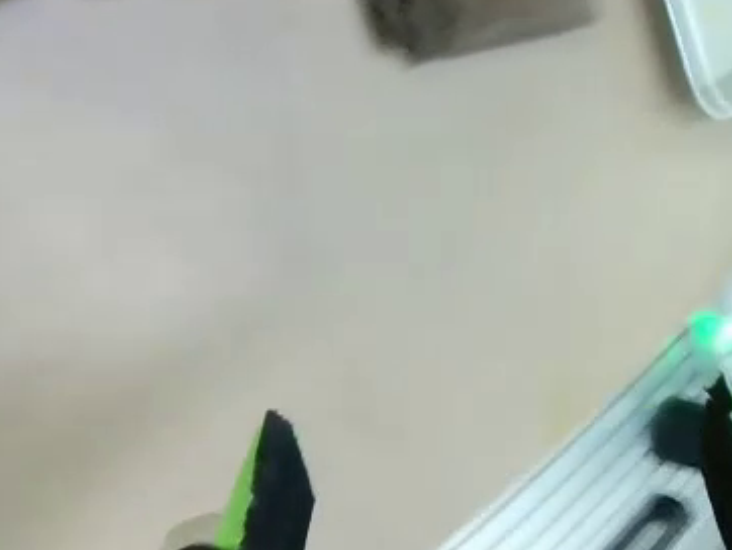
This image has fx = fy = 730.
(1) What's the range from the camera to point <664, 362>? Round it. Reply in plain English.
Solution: 29 inches, roughly.
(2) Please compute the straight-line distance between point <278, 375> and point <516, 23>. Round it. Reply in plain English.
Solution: The distance is about 9 inches.
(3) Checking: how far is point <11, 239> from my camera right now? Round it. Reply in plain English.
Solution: 11 inches, roughly.
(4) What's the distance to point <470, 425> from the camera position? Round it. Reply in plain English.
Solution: Its depth is about 16 inches.
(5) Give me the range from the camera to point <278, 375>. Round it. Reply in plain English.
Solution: 14 inches or so.
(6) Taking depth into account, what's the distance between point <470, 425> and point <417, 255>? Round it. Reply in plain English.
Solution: That's roughly 4 inches.
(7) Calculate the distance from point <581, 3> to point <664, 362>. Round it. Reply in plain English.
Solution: Around 18 inches.
